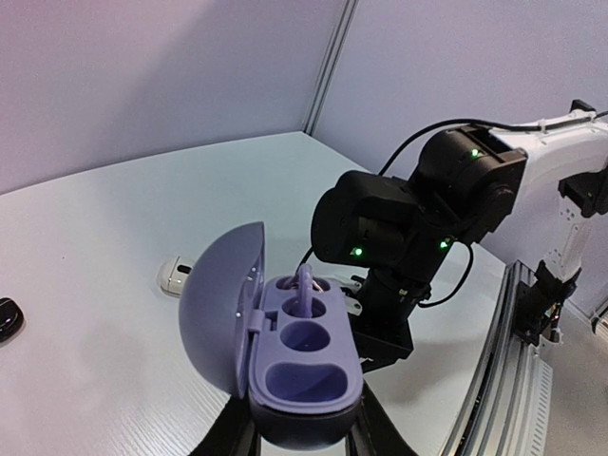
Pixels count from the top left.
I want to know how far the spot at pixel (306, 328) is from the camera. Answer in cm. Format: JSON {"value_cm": 8.5}
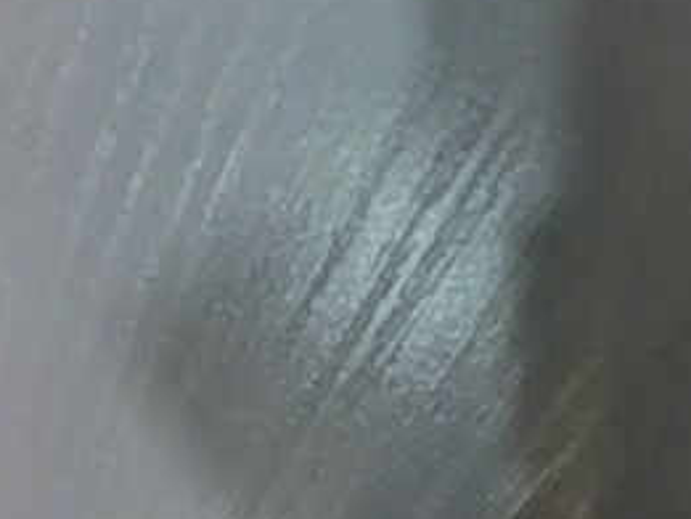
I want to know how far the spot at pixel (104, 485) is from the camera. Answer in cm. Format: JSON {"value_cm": 11.5}
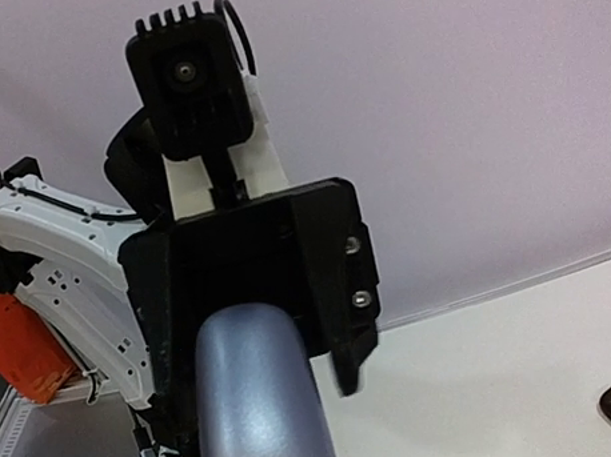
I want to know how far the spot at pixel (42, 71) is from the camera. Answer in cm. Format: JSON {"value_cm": 50.3}
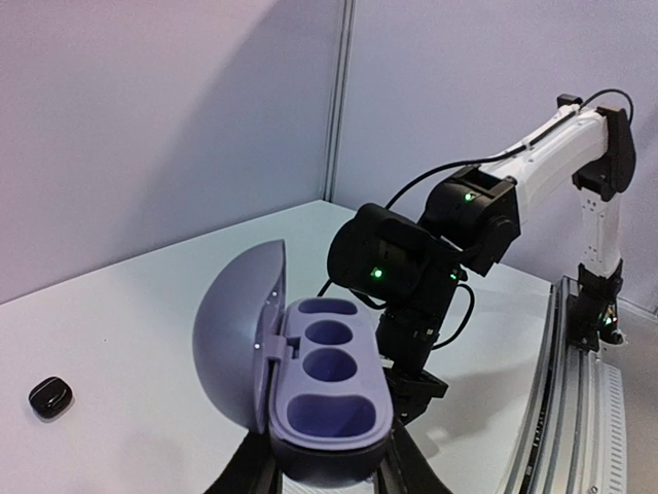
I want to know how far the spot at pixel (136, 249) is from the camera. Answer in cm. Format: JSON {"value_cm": 63.1}
